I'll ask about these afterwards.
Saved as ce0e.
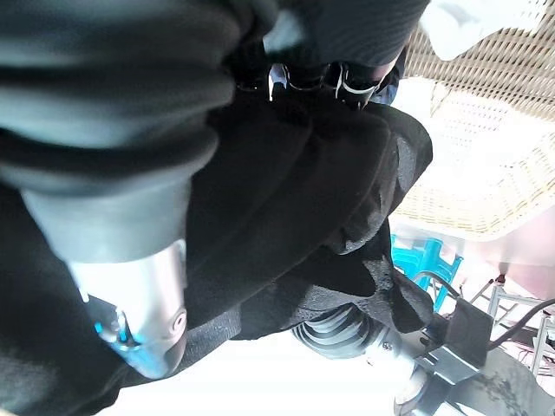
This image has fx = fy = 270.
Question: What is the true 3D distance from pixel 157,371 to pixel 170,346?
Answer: approx. 1.2 cm

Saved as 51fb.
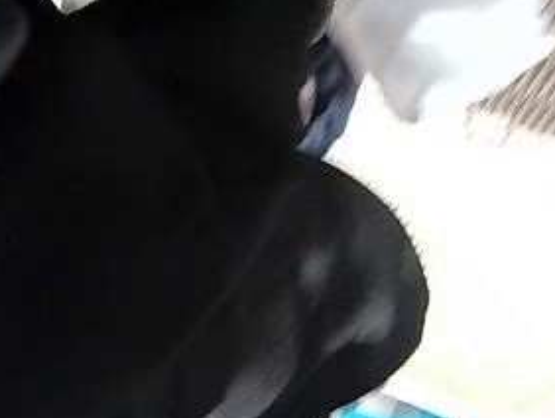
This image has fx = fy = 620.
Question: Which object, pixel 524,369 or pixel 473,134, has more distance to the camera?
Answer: pixel 524,369

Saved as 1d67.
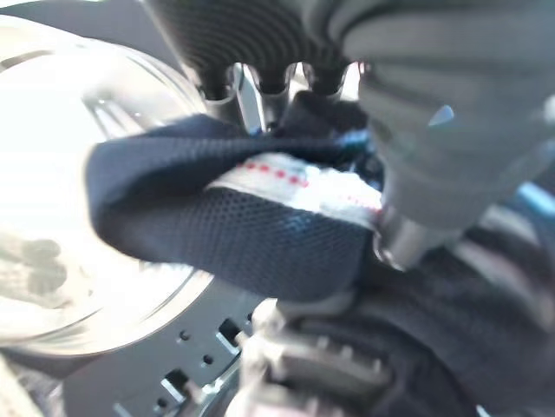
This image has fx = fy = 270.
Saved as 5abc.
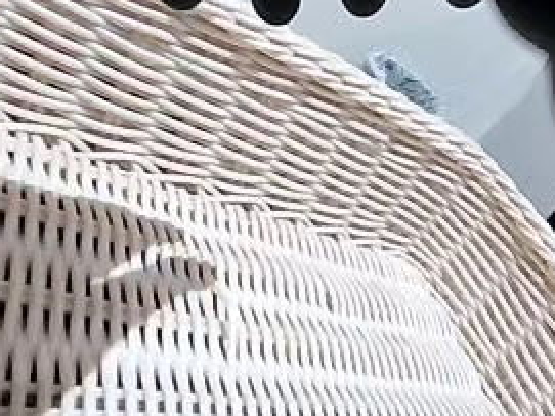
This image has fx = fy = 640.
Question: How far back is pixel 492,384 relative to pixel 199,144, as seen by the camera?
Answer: approx. 4.9 cm

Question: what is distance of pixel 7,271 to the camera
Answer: approx. 16.0 cm

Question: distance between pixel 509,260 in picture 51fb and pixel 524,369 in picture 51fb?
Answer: approx. 11.6 cm

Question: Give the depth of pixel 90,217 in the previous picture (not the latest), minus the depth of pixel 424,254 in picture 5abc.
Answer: -24.9 cm

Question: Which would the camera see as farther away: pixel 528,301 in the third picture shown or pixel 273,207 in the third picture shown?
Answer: pixel 528,301 in the third picture shown

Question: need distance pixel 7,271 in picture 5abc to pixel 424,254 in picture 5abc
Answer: approx. 20.4 cm

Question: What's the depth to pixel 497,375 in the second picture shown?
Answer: approx. 55.1 cm

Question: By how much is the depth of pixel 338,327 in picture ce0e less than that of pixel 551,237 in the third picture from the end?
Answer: 25.9 cm

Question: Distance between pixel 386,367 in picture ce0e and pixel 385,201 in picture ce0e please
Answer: approx. 14.9 cm

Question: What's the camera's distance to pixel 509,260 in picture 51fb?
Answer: approx. 46.8 cm

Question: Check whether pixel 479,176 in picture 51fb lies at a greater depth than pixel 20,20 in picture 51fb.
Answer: yes

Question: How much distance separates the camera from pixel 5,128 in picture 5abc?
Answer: approx. 18.9 cm

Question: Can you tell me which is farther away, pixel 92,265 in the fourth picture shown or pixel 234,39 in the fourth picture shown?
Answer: pixel 234,39 in the fourth picture shown

